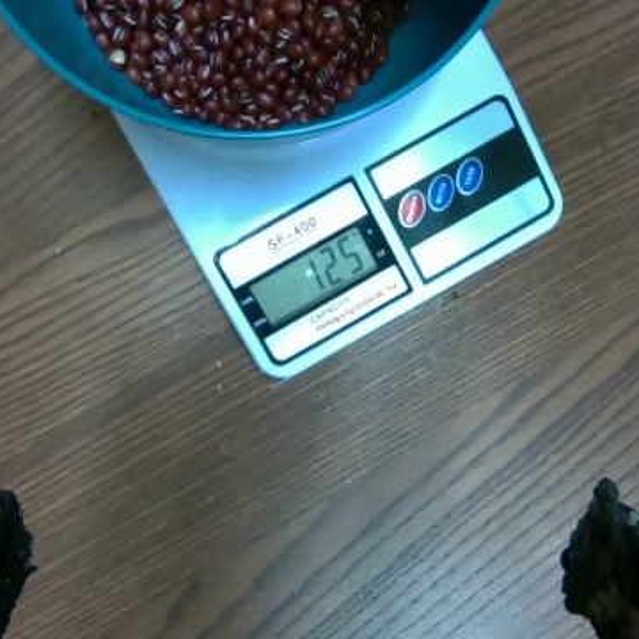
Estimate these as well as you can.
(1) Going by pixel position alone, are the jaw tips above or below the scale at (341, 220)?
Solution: In the camera image, the jaw tips are below the scale at (341, 220).
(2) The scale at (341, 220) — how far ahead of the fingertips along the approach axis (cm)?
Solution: Estimated 16.5 cm.
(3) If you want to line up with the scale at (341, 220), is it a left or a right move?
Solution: My answer: right.
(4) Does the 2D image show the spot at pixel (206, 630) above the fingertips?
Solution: No.
